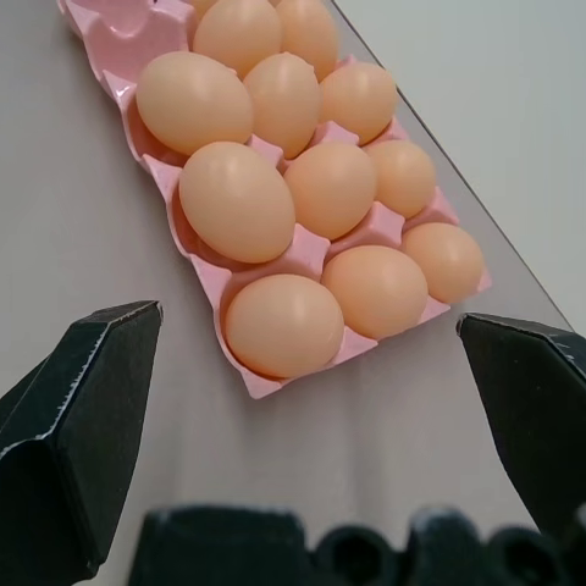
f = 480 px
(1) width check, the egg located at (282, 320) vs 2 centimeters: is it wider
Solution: yes
